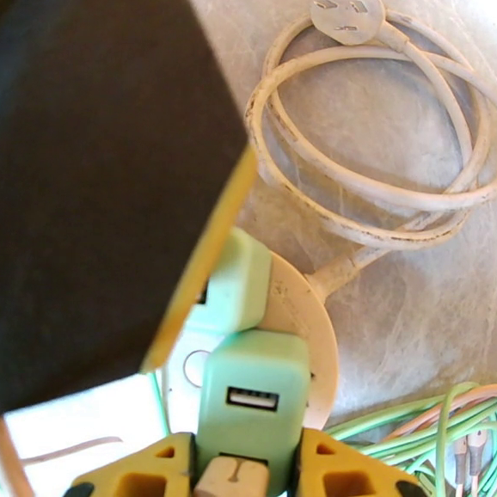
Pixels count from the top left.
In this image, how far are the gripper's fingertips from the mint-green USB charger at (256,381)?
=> 2.4 centimeters
